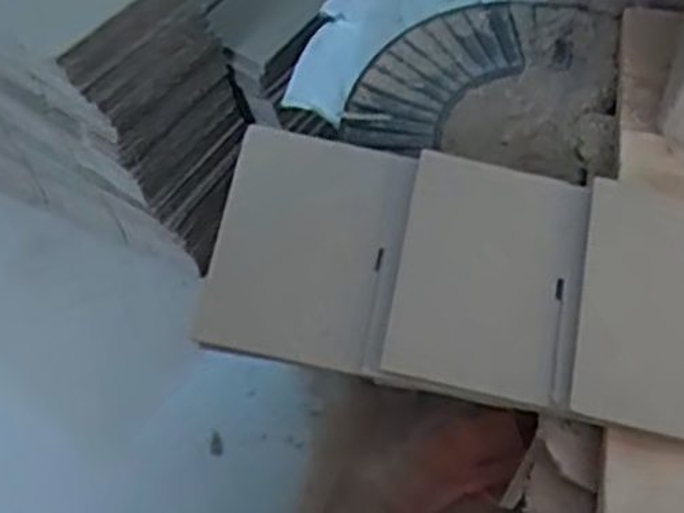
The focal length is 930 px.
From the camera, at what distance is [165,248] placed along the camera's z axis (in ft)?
2.85

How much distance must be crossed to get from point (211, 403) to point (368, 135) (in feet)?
1.16

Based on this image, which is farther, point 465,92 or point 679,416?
point 465,92

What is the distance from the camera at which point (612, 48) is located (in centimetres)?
61.1

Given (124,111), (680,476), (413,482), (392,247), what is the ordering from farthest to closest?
(124,111)
(413,482)
(392,247)
(680,476)

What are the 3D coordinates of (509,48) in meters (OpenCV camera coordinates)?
(0.112, -0.139, 0.621)

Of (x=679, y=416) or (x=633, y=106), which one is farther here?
(x=633, y=106)

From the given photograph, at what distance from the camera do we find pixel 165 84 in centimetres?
77.6

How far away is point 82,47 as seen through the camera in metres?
0.68

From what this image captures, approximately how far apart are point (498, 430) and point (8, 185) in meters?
0.60

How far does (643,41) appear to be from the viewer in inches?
23.86

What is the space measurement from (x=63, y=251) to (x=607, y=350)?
1.948 feet

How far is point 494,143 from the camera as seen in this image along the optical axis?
580 mm

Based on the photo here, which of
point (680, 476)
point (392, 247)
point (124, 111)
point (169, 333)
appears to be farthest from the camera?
point (169, 333)

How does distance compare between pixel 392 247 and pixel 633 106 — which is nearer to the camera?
pixel 392 247

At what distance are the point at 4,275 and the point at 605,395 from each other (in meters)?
0.63

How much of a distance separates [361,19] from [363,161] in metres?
0.27

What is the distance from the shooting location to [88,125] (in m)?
0.75

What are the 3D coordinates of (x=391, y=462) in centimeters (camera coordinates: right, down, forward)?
(3.1, 12.9, 58.0)

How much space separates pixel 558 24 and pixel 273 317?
0.967 feet

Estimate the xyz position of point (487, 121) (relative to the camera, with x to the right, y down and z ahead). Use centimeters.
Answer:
(9.2, -8.6, 59.0)

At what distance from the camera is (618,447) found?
471mm

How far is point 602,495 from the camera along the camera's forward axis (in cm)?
46.8
